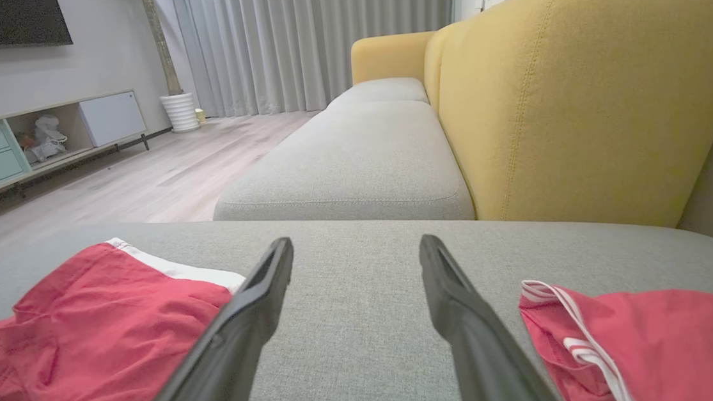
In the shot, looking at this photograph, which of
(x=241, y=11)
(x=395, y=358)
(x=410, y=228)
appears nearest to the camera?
(x=395, y=358)

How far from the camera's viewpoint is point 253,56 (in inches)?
147.15

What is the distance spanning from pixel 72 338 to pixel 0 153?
231.5cm

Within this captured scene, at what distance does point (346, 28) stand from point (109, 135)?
2511 mm

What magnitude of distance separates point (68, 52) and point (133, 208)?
180.0cm

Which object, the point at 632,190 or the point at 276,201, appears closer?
the point at 632,190

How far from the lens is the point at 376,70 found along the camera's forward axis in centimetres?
275.9

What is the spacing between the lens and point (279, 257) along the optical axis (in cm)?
10.0

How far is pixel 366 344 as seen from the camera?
0.808 ft

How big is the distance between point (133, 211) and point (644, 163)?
188.0 centimetres

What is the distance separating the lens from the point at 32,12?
6.806 feet

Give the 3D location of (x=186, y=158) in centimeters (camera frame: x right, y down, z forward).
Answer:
(-127.4, -31.1, 235.8)

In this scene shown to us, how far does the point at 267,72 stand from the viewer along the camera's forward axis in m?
3.788

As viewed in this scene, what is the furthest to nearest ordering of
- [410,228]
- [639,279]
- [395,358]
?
[410,228] > [639,279] > [395,358]

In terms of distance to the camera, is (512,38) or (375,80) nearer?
(512,38)

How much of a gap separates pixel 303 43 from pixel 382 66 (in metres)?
1.339

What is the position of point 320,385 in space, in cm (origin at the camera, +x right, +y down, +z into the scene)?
(-2.6, 13.4, 21.8)

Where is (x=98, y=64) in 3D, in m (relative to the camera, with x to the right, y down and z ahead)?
(-2.178, -1.152, 2.627)

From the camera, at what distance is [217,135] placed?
3.023 m

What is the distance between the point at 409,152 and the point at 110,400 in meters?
0.707

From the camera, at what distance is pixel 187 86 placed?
3.827m

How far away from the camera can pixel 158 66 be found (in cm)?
330.1

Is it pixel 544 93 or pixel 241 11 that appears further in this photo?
pixel 241 11
